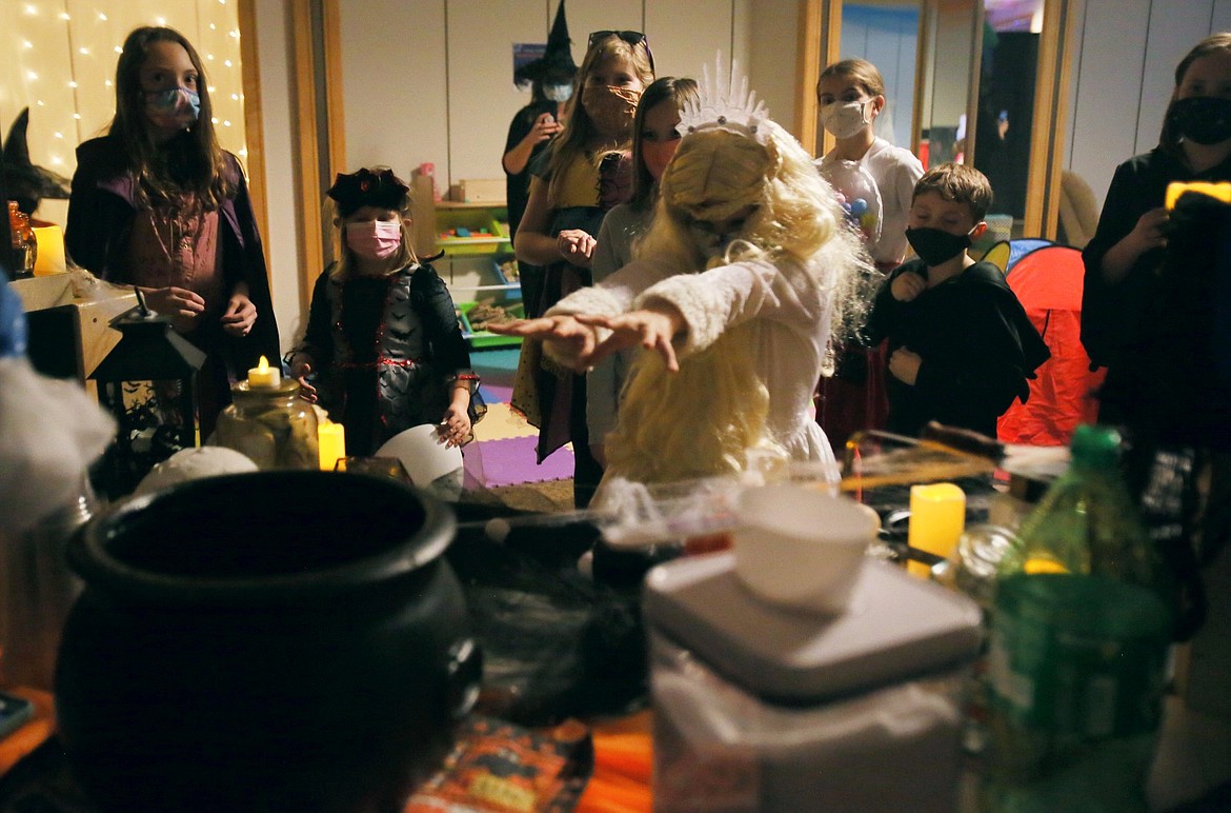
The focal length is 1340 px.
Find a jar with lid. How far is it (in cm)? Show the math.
Pixel: (269, 427)
Endpoints: (226, 408), (319, 448)
Span in the image = sqrt((319 - 226)^2 + (448 - 408)^2) = 101 px
Real span: about 12.4 cm
Depth = focal length * real span / span in the image = 1340 * 12.4 / 101 = 164.5 cm
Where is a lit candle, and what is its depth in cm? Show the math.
Pixel: (934, 521)
Endpoints: (919, 575), (946, 483)
Span in the image = sqrt((946 - 919)^2 + (575 - 483)^2) = 96 px
Real span: about 11.5 cm
Depth = focal length * real span / span in the image = 1340 * 11.5 / 96 = 160.5 cm
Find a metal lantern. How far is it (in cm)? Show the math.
Pixel: (146, 394)
Endpoints: (127, 493), (139, 291)
Span in the image = sqrt((139 - 127)^2 + (493 - 291)^2) = 202 px
Real span: about 25.1 cm
Depth = focal length * real span / span in the image = 1340 * 25.1 / 202 = 166.5 cm
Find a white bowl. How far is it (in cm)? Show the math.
Pixel: (802, 546)
Endpoints: (733, 534), (863, 558)
Span in the image = sqrt((863 - 733)^2 + (558 - 534)^2) = 132 px
Real span: about 10.7 cm
Depth = focal length * real span / span in the image = 1340 * 10.7 / 132 = 108.6 cm
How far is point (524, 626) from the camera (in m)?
1.449
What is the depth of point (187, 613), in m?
1.055
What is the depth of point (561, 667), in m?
1.371
